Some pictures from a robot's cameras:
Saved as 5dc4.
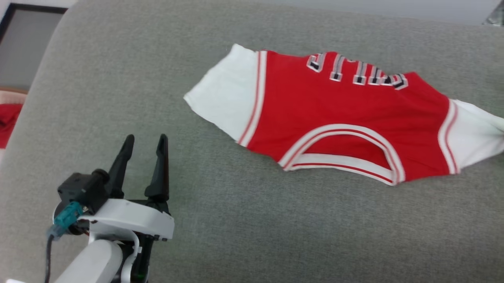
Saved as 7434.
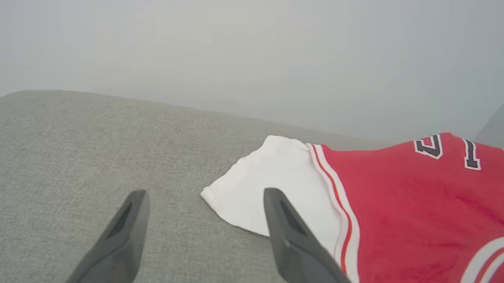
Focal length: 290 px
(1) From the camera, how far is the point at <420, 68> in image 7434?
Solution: Somewhere near 0.59 metres.
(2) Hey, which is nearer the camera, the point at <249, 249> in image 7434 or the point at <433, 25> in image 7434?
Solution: The point at <249, 249> in image 7434 is nearer the lens.
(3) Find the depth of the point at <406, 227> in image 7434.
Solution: It's 0.23 metres away.
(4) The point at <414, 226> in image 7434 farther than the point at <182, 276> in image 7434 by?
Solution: Estimated 0.05 metres.
